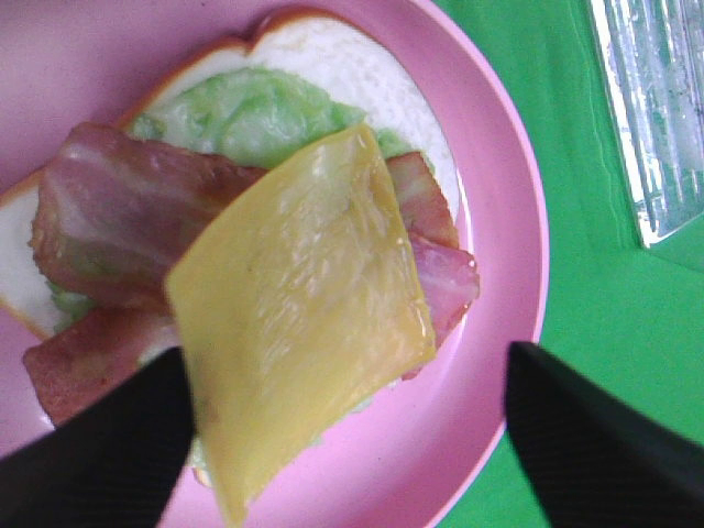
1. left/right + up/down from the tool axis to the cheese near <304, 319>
Left 1.2 centimeters and up 0.2 centimeters
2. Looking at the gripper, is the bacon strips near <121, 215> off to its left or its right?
Left
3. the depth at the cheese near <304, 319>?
14.4 centimeters
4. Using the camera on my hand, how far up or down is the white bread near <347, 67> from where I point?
Up 6.3 centimeters
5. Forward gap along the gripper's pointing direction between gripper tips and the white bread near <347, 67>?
6.7 centimeters
